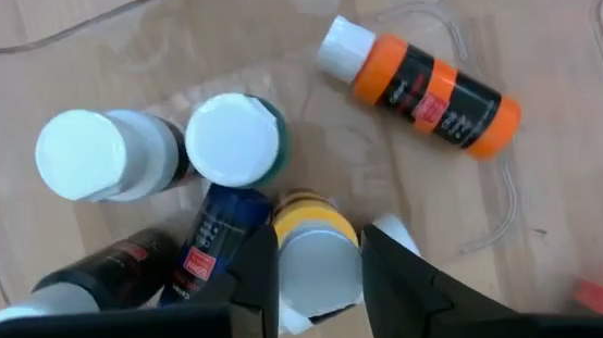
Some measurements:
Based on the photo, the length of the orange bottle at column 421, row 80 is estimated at 9.5 cm.
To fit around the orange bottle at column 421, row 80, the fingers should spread 2.8 cm.
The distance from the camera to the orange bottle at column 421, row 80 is 15.6 cm.
